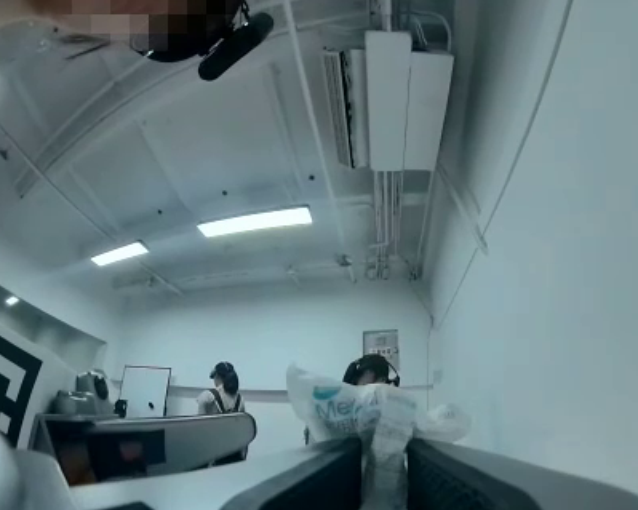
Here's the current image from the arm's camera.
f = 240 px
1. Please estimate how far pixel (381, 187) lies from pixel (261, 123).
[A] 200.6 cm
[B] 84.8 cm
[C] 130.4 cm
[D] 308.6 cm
C
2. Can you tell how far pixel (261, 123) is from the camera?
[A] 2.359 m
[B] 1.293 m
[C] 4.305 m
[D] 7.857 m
A
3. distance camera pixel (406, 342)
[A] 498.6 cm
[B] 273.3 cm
B
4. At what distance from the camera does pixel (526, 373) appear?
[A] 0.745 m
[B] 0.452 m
A
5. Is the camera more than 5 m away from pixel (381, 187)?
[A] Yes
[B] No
B
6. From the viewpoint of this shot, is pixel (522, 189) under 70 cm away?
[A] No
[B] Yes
A
